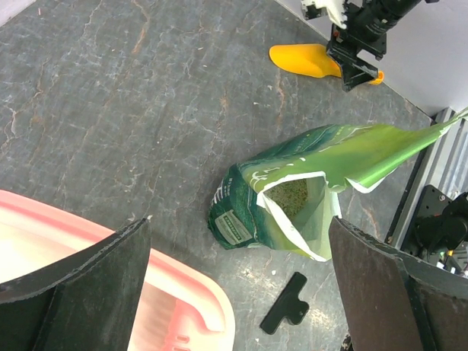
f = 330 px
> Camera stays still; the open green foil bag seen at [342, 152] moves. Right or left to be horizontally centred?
left
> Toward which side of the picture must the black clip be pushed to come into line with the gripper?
left
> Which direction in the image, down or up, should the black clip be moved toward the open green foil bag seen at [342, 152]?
up
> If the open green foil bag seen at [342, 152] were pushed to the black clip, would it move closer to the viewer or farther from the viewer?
farther
